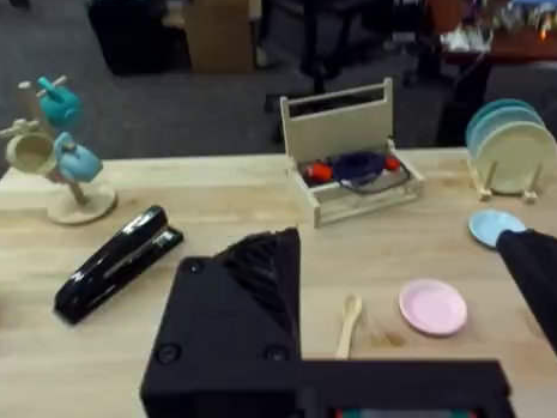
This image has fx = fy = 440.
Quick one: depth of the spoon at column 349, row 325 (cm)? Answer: 51.3cm
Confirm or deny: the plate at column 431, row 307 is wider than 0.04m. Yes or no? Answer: Yes
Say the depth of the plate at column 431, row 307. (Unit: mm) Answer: 527mm
